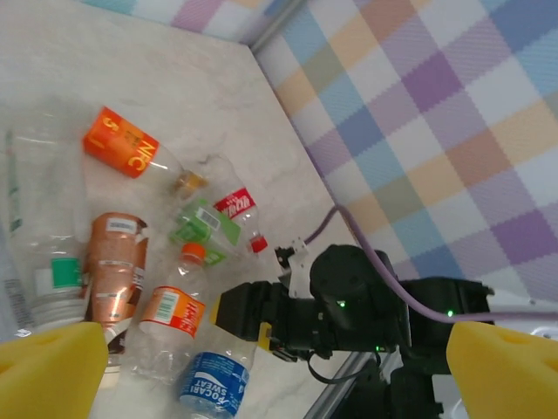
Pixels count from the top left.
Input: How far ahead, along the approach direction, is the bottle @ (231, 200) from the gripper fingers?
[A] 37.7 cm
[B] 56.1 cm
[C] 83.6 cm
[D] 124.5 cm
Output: A
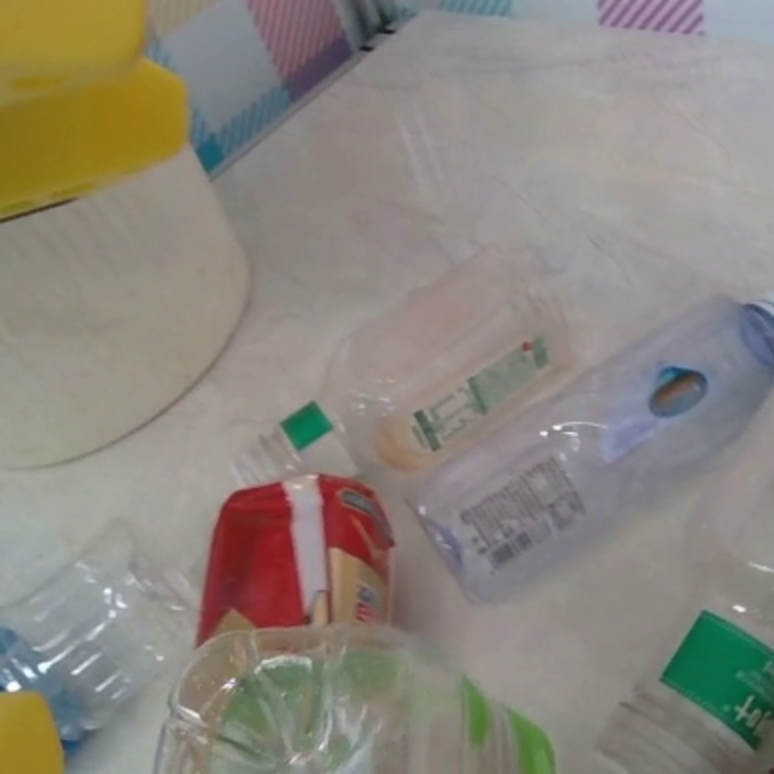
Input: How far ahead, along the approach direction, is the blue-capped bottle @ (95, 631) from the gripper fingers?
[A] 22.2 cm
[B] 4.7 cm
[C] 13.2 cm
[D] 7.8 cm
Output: A
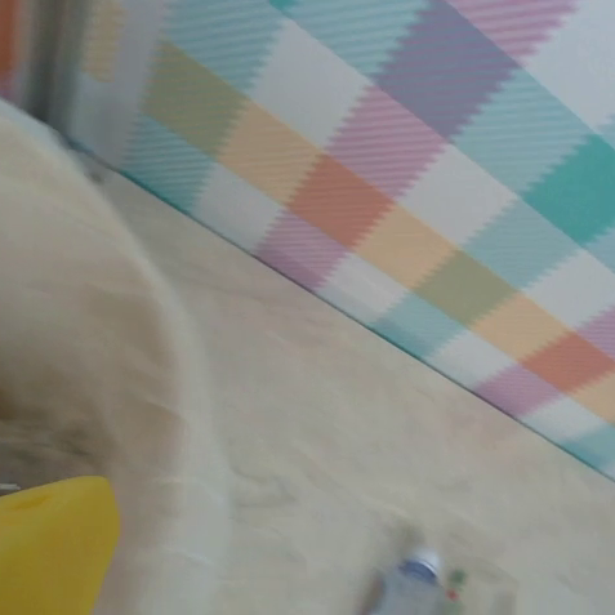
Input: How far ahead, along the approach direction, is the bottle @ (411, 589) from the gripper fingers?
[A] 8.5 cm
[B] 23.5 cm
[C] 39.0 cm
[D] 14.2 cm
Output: B
